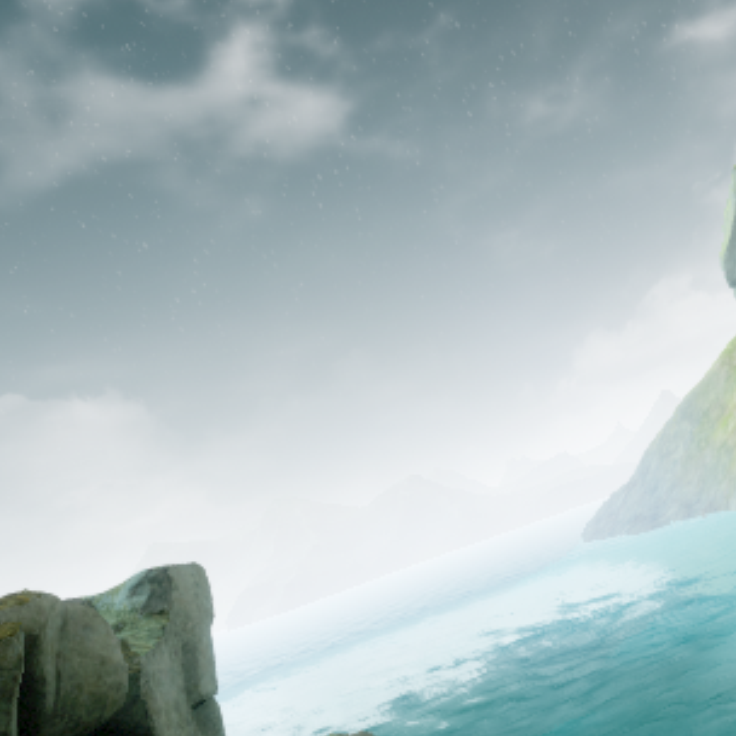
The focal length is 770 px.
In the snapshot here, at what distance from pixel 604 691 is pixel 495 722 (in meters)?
11.7

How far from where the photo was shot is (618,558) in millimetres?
50425

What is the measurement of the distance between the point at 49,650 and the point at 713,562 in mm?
39572

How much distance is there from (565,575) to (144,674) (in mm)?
47613

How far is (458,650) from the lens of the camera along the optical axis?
5657 centimetres

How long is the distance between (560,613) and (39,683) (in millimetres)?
45299

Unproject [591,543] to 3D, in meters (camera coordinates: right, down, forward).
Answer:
(18.42, 14.03, 60.92)

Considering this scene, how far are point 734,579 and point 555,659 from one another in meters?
13.7

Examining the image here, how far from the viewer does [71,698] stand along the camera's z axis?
13351 millimetres

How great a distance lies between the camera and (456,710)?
50891mm

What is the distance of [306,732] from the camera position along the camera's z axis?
181 feet

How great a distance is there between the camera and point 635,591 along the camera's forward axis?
46.5m

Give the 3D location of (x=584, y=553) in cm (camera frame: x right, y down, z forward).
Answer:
(1743, 1445, 5967)

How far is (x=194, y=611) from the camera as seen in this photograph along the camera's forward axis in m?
18.6

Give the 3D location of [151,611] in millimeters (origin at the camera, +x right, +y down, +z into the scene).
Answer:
(-4218, 5023, 18083)

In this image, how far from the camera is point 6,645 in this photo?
11.2 meters

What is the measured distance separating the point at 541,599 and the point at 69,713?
4887 cm

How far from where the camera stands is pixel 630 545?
167 feet
